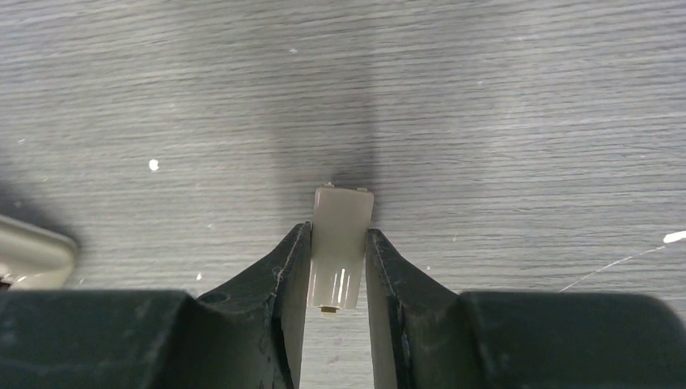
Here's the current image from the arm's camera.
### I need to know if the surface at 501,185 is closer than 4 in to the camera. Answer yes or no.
no

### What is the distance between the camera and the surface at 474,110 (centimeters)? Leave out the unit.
13.3

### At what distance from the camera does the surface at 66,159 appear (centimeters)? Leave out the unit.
16.0

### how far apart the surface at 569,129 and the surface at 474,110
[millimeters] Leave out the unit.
37

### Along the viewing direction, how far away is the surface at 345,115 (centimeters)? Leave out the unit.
13.9

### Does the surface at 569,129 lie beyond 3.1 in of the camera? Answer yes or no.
yes

